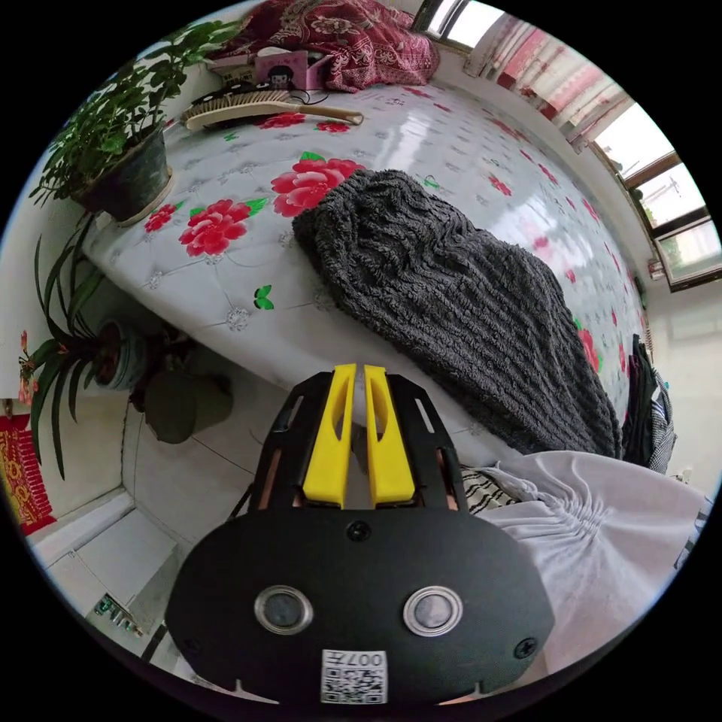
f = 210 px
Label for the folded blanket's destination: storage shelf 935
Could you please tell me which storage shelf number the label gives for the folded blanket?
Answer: The label gives storage shelf number 935.
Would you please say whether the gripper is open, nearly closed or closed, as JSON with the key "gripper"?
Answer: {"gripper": "nearly closed"}
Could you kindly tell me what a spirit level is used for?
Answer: A spirit level is used to check whether a surface is horizontal or vertical.
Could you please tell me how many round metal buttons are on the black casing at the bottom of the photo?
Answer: There are two round metal buttons on the black casing.
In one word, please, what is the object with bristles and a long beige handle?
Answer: Brush
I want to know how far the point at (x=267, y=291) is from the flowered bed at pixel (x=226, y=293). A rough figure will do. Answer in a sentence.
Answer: A straight line from the point at (x=267, y=291) to the flowered bed at pixel (x=226, y=293) would be 68 mm long.
